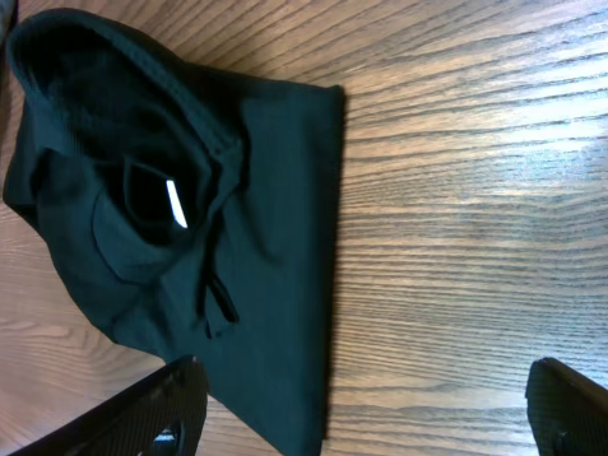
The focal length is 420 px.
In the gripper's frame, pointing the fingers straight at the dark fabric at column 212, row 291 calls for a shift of 0.099 metres to the left and 0.074 metres down.
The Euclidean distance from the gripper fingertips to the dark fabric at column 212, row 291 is 0.194 metres.
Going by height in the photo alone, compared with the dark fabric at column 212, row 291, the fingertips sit lower.
